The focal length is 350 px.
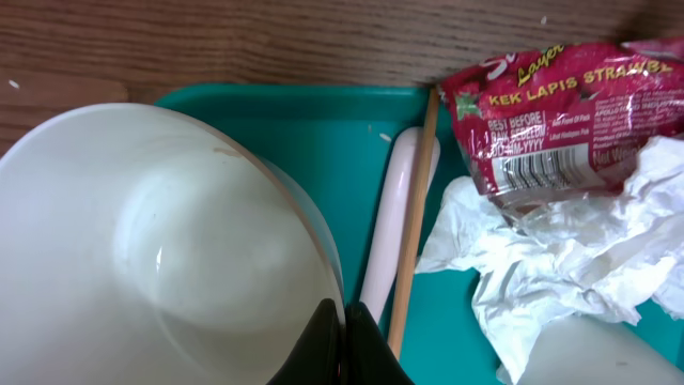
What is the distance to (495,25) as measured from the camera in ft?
0.533

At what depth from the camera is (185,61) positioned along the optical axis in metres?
0.164

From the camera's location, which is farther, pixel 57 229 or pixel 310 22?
pixel 310 22

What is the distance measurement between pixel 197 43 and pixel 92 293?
11.5cm

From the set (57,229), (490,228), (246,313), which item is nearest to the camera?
(57,229)

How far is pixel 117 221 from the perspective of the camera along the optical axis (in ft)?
0.404

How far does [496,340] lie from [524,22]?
15.2cm

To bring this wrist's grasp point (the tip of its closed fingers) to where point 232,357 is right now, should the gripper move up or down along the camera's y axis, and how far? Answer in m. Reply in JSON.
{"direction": "down", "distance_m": 0.029}

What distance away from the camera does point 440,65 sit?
165mm

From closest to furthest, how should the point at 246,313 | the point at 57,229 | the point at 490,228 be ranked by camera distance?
the point at 57,229 < the point at 246,313 < the point at 490,228

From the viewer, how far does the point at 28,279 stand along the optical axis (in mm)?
103

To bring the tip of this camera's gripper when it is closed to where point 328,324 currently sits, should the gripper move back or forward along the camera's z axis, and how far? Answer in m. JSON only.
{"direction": "back", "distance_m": 0.019}

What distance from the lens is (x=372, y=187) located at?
0.171 m

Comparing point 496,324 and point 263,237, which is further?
point 496,324

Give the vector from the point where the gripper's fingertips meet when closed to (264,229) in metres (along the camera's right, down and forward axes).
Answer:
(-0.031, -0.019, 0.046)

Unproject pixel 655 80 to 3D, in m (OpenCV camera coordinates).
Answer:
(0.099, -0.036, 0.109)

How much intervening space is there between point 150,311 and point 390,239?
0.104 metres

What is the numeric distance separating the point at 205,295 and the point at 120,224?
4.1 cm

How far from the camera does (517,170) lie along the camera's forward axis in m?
0.117

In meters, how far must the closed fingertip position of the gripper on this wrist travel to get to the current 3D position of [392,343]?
0.088

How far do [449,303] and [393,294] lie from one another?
3.0 cm

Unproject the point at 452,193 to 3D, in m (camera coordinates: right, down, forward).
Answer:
(0.047, 0.000, 0.150)

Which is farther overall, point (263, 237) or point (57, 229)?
point (263, 237)

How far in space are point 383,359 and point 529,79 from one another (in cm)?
10.6

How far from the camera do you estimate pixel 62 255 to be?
0.361 ft

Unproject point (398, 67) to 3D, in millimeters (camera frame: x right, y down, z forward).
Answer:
(26, -60, 165)

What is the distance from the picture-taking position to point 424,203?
0.527 feet
